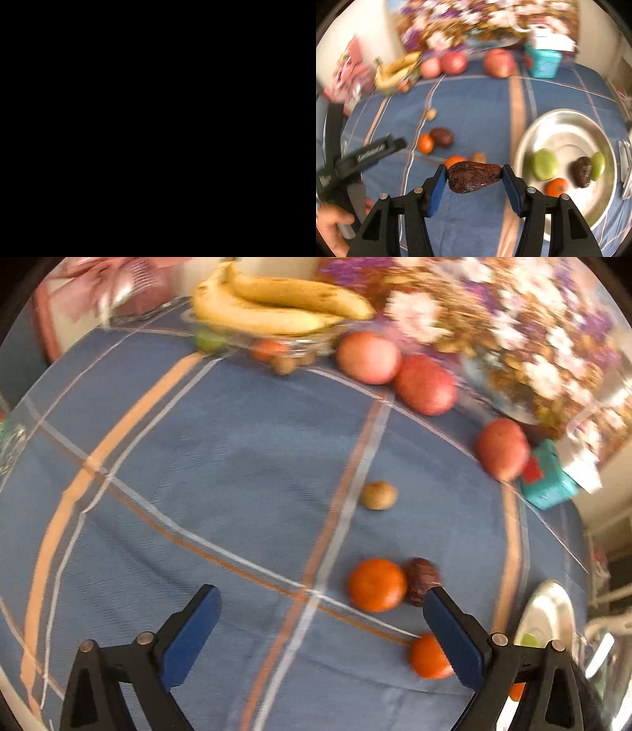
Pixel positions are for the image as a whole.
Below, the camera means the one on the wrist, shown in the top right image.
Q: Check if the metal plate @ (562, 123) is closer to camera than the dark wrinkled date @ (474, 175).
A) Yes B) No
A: B)
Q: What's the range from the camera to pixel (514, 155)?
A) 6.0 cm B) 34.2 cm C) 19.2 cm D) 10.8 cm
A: C)
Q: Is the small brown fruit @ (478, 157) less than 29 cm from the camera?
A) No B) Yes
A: B)
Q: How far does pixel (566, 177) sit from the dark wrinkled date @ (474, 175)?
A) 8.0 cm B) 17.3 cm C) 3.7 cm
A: B)
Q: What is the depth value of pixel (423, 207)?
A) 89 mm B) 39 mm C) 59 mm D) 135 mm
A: C)
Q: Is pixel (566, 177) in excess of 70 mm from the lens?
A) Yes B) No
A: A)
